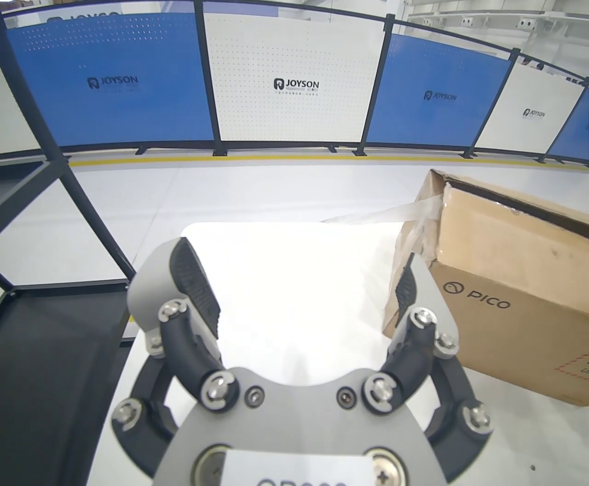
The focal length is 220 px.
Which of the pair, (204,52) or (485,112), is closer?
(204,52)

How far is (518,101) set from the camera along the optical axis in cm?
219.1

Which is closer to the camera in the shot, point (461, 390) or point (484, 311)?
point (461, 390)

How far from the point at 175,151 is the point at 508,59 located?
3.422 metres

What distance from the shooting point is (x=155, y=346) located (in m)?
0.082

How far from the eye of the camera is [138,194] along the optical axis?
1582mm

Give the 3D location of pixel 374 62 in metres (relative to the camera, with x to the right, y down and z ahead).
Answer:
(0.645, -1.575, 1.844)

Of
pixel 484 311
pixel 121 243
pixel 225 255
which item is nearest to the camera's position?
pixel 484 311

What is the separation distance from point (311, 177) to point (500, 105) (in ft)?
7.533

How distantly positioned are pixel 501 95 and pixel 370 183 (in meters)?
1.867

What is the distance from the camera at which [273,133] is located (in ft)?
6.960

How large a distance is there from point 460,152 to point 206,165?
112.74 inches

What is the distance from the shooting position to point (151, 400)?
7.1 centimetres

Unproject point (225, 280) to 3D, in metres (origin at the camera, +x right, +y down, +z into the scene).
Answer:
(-0.127, 0.063, 0.373)

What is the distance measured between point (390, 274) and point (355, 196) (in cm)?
144.0

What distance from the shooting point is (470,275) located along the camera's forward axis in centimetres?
20.0

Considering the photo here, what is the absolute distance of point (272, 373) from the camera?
275 mm

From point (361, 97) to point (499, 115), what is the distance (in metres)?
1.687

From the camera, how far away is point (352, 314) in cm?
34.2

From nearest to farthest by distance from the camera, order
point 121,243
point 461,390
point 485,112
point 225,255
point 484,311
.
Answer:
point 461,390 < point 484,311 < point 225,255 < point 121,243 < point 485,112

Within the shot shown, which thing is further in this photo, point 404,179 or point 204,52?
point 404,179

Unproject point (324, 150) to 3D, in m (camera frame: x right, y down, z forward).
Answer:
(0.261, -0.996, 2.349)

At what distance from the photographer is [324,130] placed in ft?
7.167
